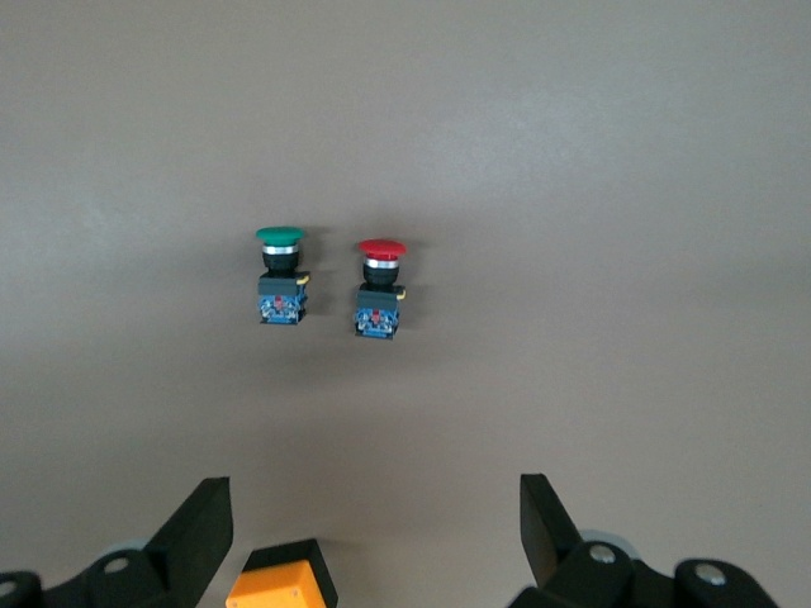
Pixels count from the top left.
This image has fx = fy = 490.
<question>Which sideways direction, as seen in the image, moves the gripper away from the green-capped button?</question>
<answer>right</answer>
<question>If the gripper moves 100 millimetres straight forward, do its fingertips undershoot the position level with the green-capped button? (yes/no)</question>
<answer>Yes</answer>
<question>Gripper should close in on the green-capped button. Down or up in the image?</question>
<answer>up</answer>
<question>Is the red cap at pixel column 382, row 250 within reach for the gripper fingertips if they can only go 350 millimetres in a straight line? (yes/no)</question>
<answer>Yes</answer>
